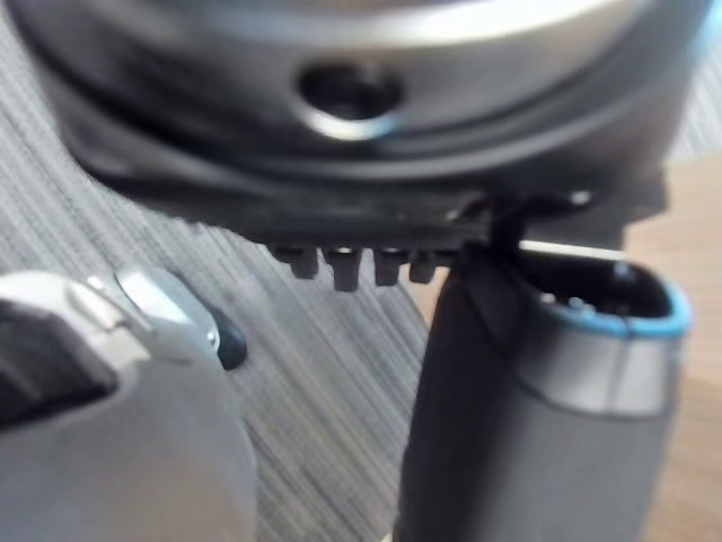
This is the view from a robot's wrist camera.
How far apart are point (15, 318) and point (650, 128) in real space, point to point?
About 8 in.

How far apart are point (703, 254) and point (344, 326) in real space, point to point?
About 19 in.

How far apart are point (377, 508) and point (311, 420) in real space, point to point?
About 8 in.

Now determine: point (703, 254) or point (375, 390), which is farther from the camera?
Point (375, 390).

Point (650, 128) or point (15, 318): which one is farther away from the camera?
Point (15, 318).

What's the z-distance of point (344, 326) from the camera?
About 24 in.

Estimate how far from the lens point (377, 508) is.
About 25 in.

